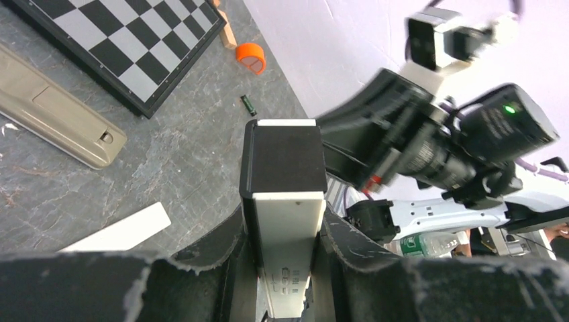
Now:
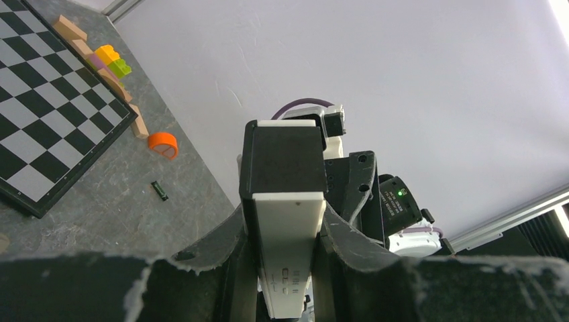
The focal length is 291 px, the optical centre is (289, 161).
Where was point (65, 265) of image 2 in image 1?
on the gripper
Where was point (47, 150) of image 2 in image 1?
[148, 51]
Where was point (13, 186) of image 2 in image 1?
[124, 83]
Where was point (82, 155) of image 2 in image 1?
[179, 60]
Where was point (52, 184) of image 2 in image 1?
[156, 86]
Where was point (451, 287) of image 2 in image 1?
on the gripper
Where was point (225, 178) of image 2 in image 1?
[308, 100]
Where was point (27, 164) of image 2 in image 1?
[134, 62]
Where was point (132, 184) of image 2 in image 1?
[223, 96]
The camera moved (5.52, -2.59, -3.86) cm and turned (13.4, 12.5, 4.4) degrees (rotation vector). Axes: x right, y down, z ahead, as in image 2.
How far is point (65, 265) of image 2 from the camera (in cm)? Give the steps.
Match in image 1: it moves with the camera, so can't triangulate
Depth by eye ≈ 3.3 cm
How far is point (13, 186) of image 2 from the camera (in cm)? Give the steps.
Match in image 1: (124, 83)
Lens distortion: small
With the camera's turn undone = (124, 83) rotated by (-13.4, -12.5, -4.4) degrees = (30, 163)
Disparity in y = 163 - 186 = -23 px
Pixels from centre = 163 - 161 = 2 px
Depth = (focal length * move down - pixels from centre * move ahead) / disparity = (291 * (-2.59) - 2 * (-3.86)) / (-23) = (-753.69 - (-7.72)) / (-23) = -745.97 / (-23) = 32.4 cm
